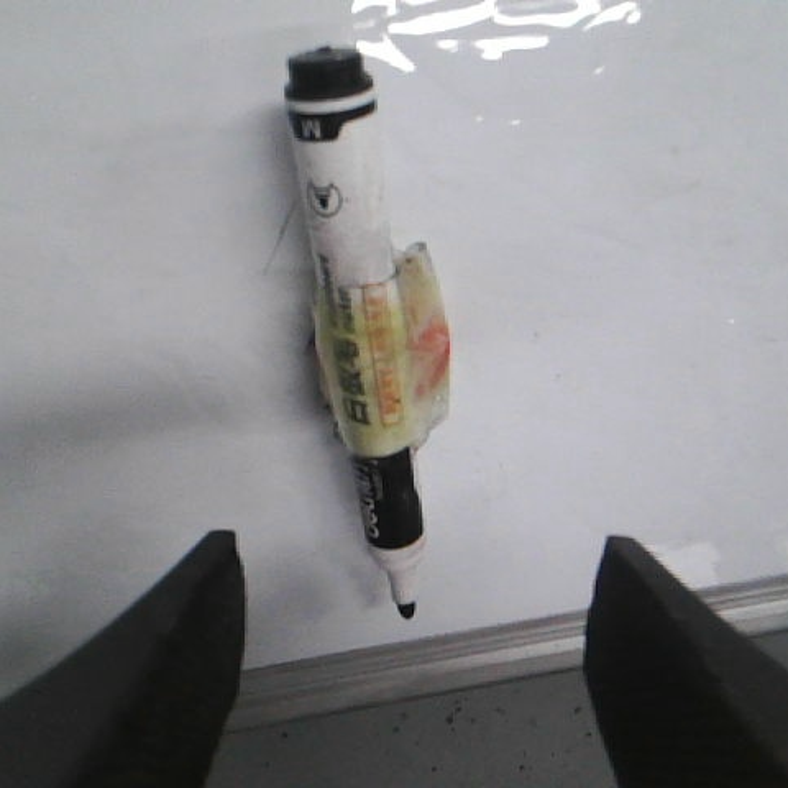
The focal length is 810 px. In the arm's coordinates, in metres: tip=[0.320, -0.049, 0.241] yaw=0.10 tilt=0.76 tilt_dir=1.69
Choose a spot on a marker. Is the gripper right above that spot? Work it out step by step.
Marker: pixel (361, 332)
Where the gripper would land: (411, 652)
Error right in the picture ≈ -0.012 m
Error up in the picture ≈ 0.053 m
Picture right, in the arm's axes = (cos(yaw), sin(yaw)) = (cos(0.10), sin(0.10)) = (0.995, 0.100)
Picture up, in the arm's axes = (-sin(yaw), cos(yaw)) = (-0.100, 0.995)
Move = error right · picture right + error up · picture up = -0.012 · (0.995, 0.100) + 0.053 · (-0.100, 0.995) = (-0.017, 0.052) m
Target = tip + move = (0.320, -0.049) + (-0.017, 0.052) = (0.303, 0.003) m
Length of the move = √((-0.017)² + 0.052²) = 0.055 m
Lined up (within 0.02 m)? 0.055 ≥ 0.02, so no
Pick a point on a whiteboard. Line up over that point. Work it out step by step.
Whiteboard: pixel (672, 204)
Where the gripper would land: (411, 652)
Error right in the picture ≈ 0.059 m
Error up in the picture ≈ 0.093 m
Picture right, in the arm's axes = (cos(yaw), sin(yaw)) = (cos(0.10), sin(0.10)) = (0.995, 0.100)
Picture up, in the arm's axes = (-sin(yaw), cos(yaw)) = (-0.100, 0.995)
Move = error right · picture right + error up · picture up = 0.059 · (0.995, 0.100) + 0.093 · (-0.100, 0.995) = (0.049, 0.098) m
Target = tip + move = (0.320, -0.049) + (0.049, 0.098) = (0.369, 0.049) m
Length of the move = √(0.049² + 0.098²) = 0.110 m
Already lined up (within 0.02 m)? 0.110 ≥ 0.02, so no
